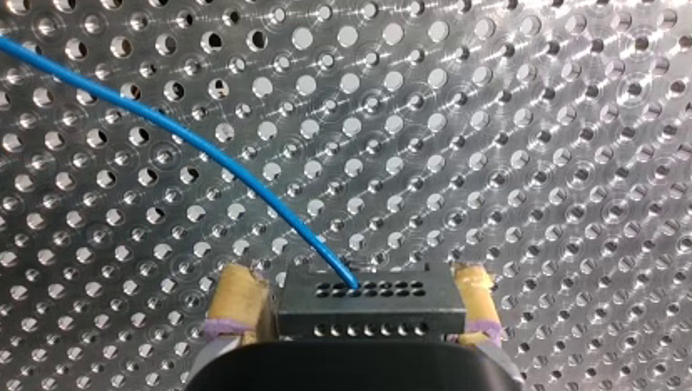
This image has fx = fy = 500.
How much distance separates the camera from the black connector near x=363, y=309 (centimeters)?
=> Depth: 10.0 centimeters.
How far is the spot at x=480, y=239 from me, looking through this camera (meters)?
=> Depth: 0.273 meters.
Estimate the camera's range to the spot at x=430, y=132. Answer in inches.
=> That's 9.9 inches.
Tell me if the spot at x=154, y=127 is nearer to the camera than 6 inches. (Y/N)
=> N
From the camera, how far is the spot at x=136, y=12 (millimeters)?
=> Close to 228 millimeters.
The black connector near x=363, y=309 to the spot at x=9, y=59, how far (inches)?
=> My estimate is 8.6 inches.
